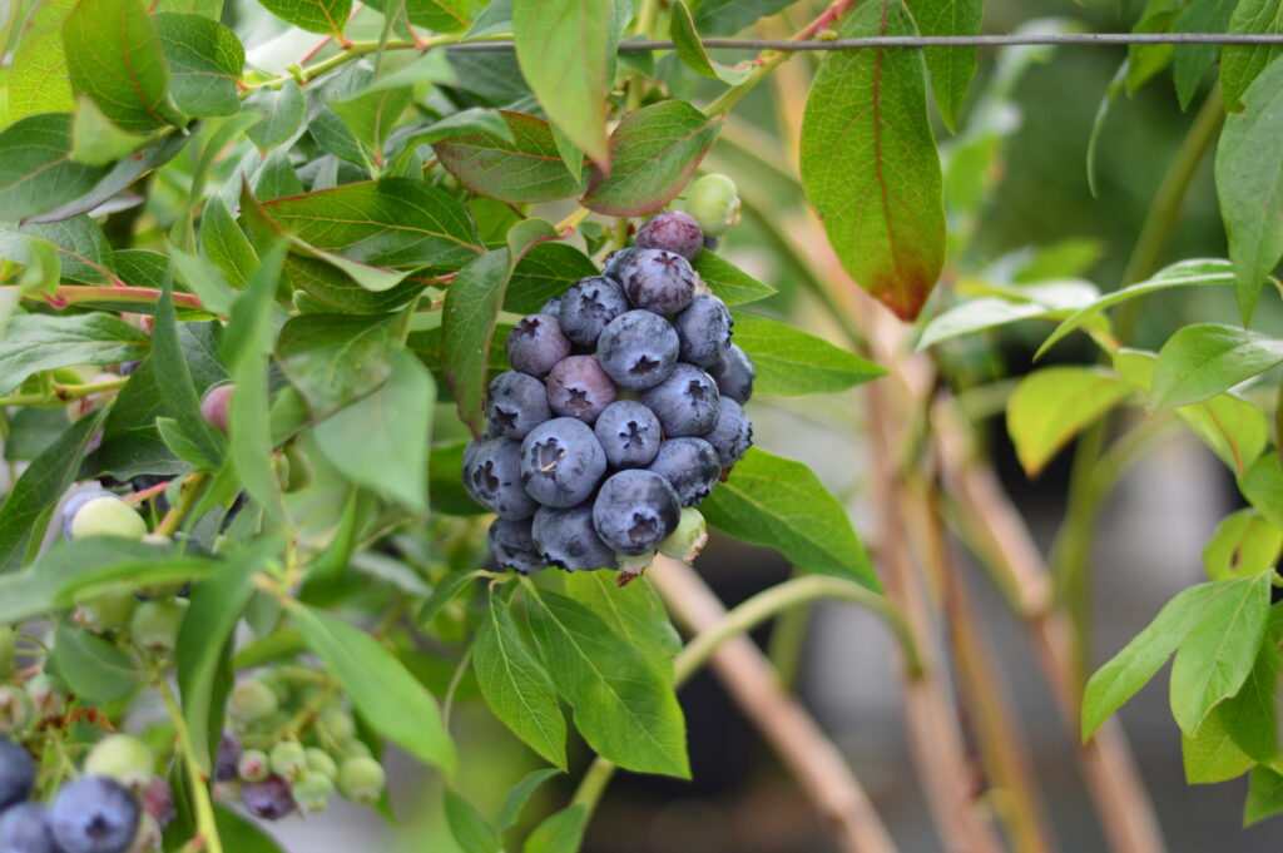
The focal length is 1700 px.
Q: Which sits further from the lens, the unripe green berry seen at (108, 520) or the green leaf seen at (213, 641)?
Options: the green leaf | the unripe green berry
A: the unripe green berry
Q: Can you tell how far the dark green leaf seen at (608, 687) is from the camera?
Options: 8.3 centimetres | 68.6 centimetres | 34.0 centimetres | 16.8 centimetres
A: 34.0 centimetres
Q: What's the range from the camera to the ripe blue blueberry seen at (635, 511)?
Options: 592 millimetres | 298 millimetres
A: 298 millimetres
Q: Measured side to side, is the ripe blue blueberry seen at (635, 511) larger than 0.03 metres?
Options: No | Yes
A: No
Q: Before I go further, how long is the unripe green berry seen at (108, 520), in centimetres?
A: 1.3 centimetres
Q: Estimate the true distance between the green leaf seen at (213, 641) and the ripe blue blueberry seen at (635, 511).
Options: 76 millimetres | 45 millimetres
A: 76 millimetres
